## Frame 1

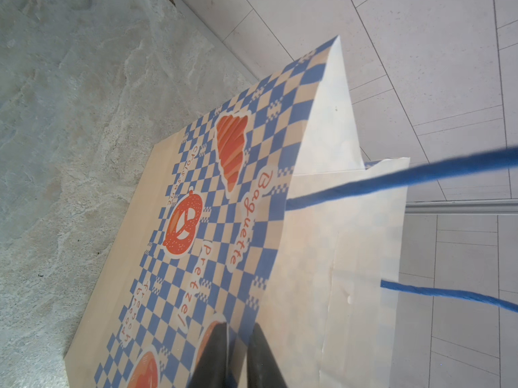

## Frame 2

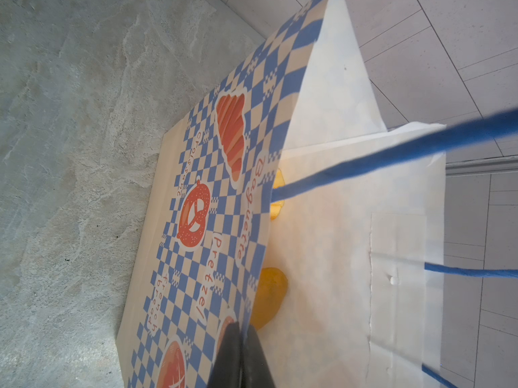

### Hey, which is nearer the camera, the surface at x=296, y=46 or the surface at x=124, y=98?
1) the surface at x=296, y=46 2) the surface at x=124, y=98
1

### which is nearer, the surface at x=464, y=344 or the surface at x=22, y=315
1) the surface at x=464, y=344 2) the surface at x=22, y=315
2

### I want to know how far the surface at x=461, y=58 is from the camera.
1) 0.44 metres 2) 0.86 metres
1

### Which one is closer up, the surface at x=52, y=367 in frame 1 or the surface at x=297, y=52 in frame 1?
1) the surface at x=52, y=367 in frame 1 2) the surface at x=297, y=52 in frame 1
1

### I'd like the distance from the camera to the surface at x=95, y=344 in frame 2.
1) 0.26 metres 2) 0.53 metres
1

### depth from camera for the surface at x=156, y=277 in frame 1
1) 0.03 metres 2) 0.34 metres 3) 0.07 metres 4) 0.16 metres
4

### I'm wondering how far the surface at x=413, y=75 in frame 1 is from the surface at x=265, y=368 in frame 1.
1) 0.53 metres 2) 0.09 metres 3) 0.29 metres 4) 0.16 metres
1

